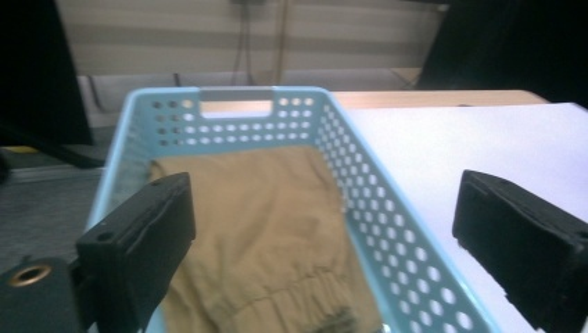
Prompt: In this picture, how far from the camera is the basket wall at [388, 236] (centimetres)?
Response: 24.0cm

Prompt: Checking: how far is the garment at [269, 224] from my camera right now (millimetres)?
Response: 271mm

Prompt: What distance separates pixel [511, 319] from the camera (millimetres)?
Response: 256mm

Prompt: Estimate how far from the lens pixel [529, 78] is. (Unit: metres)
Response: 1.259m

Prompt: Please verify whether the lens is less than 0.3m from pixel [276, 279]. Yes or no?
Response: Yes

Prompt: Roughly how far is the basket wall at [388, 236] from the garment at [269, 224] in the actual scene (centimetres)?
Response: 10.3cm

